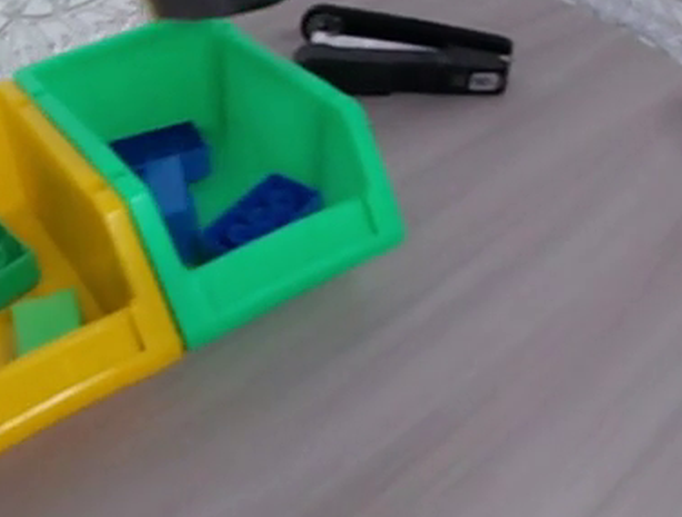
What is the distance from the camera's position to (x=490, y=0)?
2.090ft

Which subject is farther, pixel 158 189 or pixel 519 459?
pixel 158 189

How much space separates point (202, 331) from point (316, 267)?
0.197ft

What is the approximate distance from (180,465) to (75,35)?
39.3 cm

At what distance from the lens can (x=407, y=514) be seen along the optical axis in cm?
29.0

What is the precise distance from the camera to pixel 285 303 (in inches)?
14.38

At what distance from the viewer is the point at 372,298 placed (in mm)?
372

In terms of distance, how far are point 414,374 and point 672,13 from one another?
1.657ft

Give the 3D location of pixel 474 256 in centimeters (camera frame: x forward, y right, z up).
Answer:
(39.7, 7.0, 0.2)

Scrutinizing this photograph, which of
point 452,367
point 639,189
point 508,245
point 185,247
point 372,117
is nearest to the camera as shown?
point 452,367

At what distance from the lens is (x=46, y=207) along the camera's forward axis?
0.371m

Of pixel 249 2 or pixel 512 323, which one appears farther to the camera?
pixel 512 323

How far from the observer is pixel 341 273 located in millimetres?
348

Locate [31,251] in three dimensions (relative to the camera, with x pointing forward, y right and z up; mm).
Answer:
(347, -148, 5)

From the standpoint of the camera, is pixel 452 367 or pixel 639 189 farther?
pixel 639 189

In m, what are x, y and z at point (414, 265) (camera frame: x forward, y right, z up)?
(0.390, 0.038, -0.003)

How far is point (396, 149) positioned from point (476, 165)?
4.9 centimetres

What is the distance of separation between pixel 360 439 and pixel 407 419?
0.076 ft

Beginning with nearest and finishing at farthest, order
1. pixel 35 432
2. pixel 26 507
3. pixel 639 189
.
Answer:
pixel 26 507 < pixel 35 432 < pixel 639 189

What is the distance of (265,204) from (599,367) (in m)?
0.184

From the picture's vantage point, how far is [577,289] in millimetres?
387

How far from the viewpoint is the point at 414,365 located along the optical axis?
0.344m

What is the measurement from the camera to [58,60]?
375 millimetres
